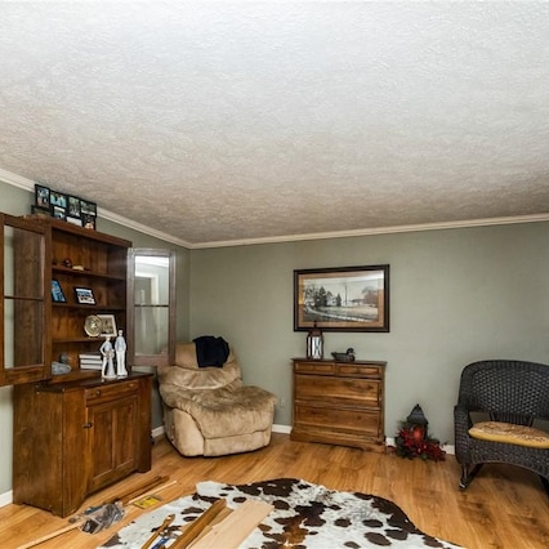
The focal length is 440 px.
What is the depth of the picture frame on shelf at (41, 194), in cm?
342.4
